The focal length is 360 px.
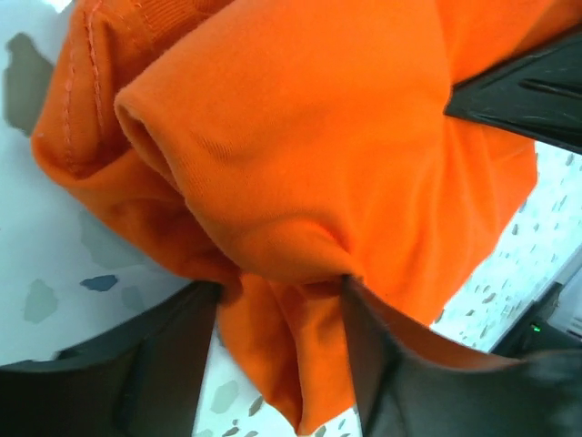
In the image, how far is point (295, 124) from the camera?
108mm

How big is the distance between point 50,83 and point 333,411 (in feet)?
0.569

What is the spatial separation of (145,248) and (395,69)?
0.106 metres

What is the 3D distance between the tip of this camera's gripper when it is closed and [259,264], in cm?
3.3

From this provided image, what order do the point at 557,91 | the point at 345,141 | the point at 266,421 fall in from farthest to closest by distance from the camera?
1. the point at 266,421
2. the point at 557,91
3. the point at 345,141

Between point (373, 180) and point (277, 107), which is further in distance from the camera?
point (373, 180)

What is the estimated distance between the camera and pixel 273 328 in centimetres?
15.5

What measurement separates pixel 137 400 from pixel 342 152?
9.4 cm

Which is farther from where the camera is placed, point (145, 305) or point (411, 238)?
point (411, 238)

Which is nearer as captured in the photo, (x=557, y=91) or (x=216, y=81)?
(x=216, y=81)

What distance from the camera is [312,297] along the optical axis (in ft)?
0.468

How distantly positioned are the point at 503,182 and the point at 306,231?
0.162m

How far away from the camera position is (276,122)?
0.104m

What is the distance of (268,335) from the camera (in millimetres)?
155

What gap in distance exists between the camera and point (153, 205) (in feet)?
0.368

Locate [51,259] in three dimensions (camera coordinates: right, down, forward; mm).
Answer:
(-78, 12, 111)

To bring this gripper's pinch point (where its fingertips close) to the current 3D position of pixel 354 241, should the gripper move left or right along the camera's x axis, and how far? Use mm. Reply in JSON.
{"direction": "right", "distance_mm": 31}

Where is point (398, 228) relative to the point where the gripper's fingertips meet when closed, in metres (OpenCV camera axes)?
(0.054, -0.021, 0.012)

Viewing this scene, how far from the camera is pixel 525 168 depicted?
0.228 meters

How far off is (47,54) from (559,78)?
200mm

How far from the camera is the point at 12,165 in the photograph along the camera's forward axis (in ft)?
0.317

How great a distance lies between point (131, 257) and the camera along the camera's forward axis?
127 millimetres

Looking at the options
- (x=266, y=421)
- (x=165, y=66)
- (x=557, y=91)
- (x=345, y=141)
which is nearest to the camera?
(x=165, y=66)

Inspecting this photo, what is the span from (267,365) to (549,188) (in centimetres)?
37.1

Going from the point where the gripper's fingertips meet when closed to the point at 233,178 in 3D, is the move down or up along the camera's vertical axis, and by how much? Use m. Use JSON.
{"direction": "up", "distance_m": 0.037}

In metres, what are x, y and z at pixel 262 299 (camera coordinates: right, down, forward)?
(-0.014, 0.032, 0.147)

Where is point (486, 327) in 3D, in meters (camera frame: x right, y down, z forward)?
(0.228, 0.127, 0.421)
